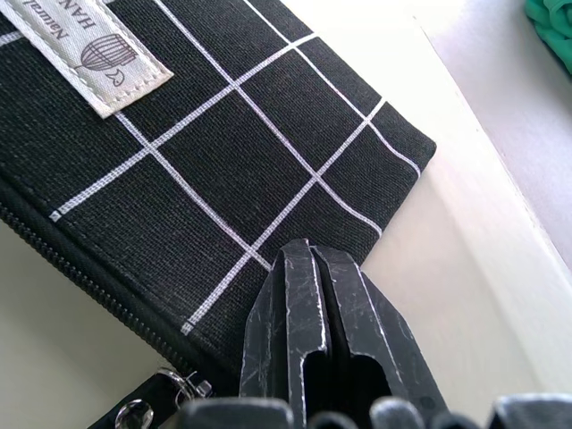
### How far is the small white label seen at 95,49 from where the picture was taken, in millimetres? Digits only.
95

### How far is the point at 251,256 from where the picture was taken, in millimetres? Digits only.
94

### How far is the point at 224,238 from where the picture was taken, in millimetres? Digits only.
93

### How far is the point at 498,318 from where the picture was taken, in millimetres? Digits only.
124

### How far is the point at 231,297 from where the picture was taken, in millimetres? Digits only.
85

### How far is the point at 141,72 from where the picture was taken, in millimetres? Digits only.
99

